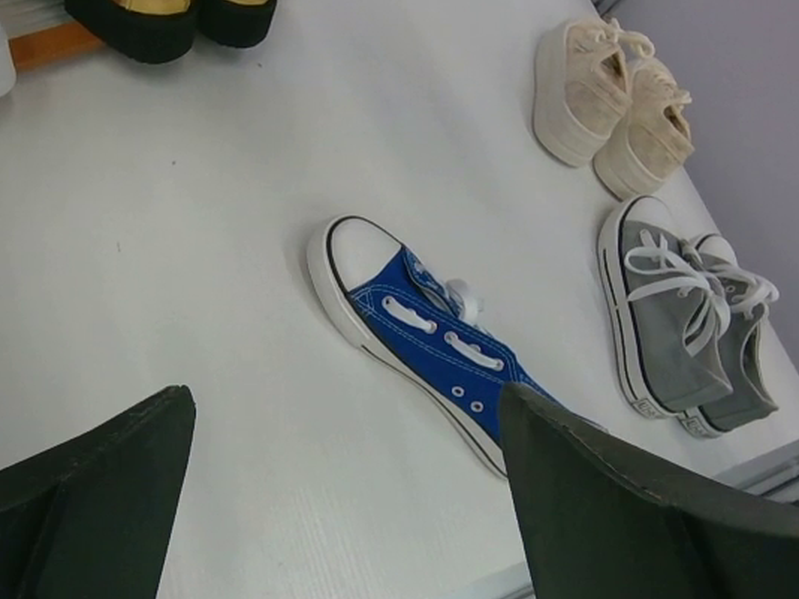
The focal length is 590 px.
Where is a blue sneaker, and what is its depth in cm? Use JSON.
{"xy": [413, 322], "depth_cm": 40.1}
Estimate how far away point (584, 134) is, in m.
0.626
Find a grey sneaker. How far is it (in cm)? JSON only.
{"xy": [669, 312], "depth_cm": 54.2}
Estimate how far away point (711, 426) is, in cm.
54.8
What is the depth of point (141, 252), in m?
0.392
